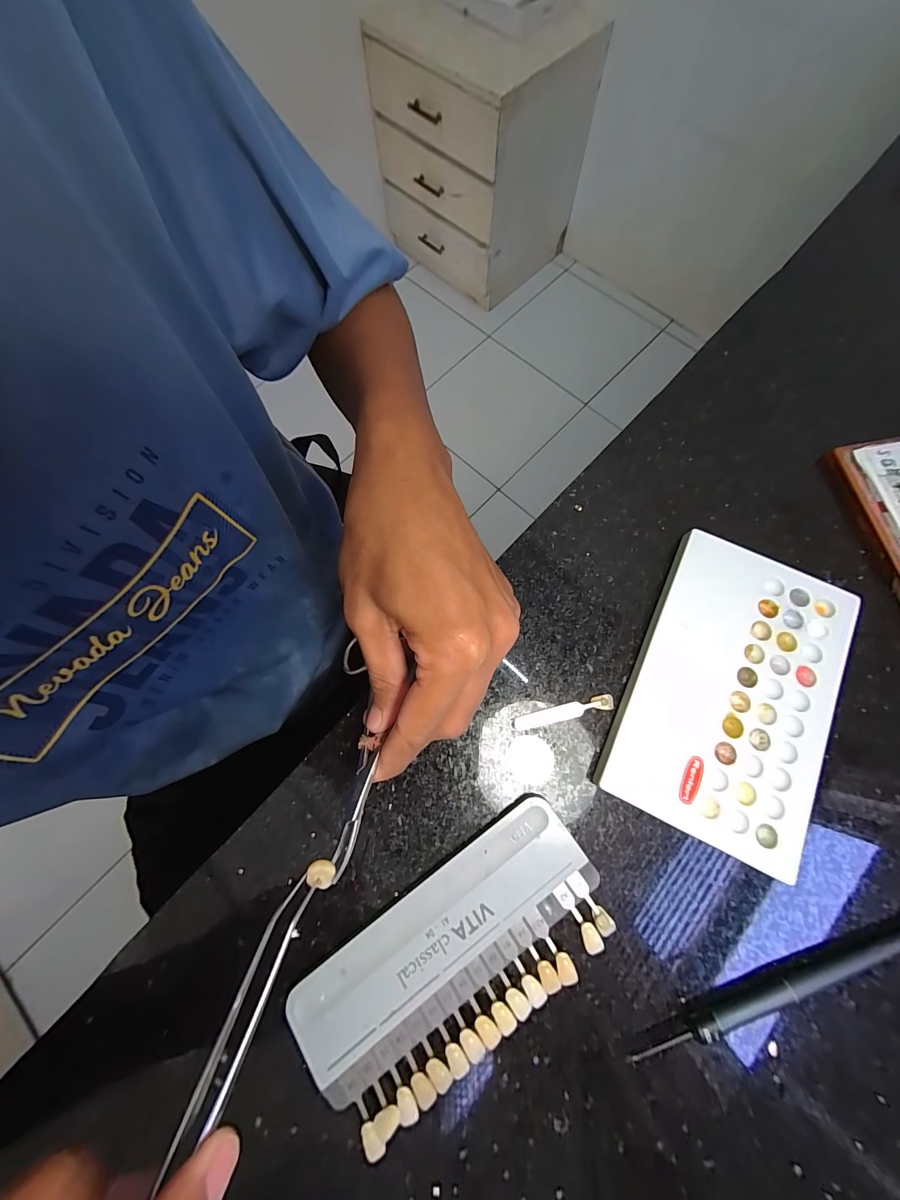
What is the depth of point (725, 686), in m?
0.195
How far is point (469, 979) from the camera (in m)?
0.169
